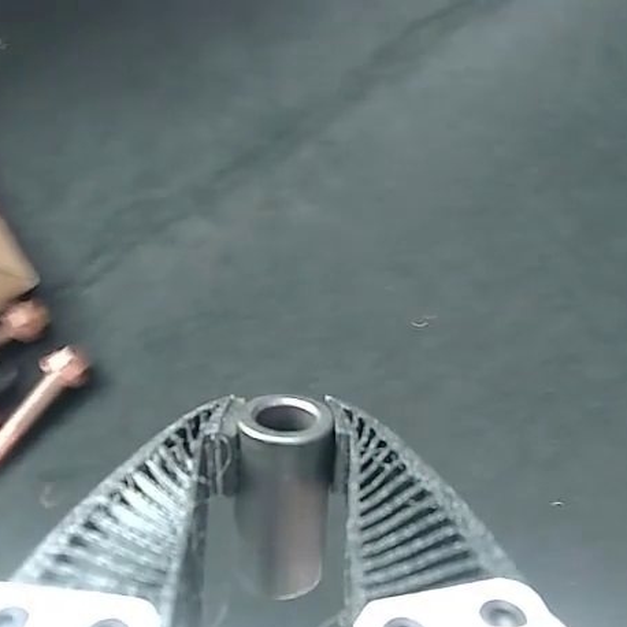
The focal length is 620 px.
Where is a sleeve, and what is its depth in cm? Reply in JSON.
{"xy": [284, 507], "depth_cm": 12.2}
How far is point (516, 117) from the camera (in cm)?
27.9
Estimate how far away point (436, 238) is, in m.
0.277
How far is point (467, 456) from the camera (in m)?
0.259
